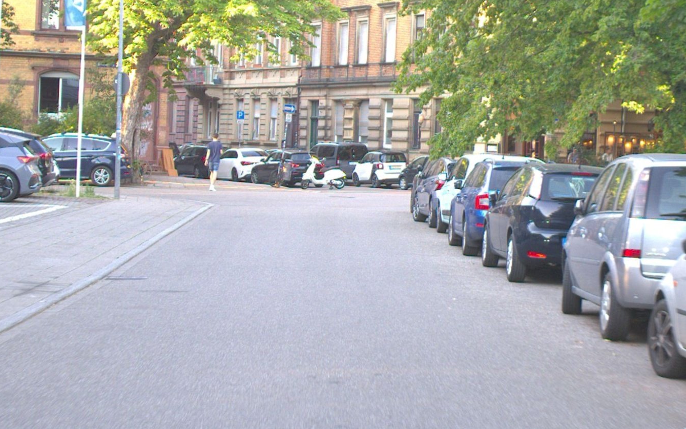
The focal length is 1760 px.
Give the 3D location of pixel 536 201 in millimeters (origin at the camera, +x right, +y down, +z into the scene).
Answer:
(2372, -163, 21544)

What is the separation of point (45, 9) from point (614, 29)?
3808 centimetres

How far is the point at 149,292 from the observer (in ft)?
60.7

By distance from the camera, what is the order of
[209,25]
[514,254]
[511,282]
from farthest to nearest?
[209,25] > [514,254] > [511,282]

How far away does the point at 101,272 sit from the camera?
21305 mm

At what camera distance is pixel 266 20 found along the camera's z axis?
63.3 m

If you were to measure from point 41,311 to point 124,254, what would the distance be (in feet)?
26.2

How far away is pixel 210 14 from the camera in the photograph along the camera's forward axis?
56.6 meters

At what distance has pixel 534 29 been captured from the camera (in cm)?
3448

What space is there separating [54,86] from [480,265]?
4616cm

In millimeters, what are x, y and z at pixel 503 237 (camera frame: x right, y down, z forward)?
(2230, 319, 24476)

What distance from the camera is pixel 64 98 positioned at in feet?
243

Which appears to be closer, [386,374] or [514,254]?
[386,374]

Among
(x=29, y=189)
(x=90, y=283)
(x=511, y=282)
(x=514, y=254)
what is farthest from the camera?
(x=29, y=189)

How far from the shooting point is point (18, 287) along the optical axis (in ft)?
59.5

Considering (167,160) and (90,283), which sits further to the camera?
(167,160)

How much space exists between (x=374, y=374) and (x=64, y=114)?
5139cm

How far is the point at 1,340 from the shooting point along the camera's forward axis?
45.4 feet

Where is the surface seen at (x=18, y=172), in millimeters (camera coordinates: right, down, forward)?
(-7016, -896, 37927)

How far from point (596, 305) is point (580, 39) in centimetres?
1469

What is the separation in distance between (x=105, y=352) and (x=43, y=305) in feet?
12.1

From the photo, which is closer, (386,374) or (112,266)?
(386,374)

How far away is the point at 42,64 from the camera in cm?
6819
